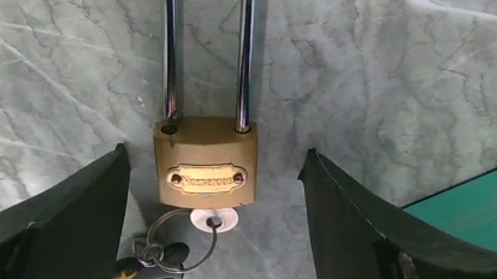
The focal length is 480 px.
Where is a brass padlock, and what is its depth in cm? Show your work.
Pixel: (203, 153)
Edge pixels: (164, 71), (250, 71)
Size in the image = 250 - 164 = 86 px
Actual size ≈ 2.4 cm
Depth = focal length × actual size / size in the image = 480 × 2.4 / 86 = 13.4 cm
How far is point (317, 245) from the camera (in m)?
0.12
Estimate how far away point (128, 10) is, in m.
0.12
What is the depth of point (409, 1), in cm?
12.1
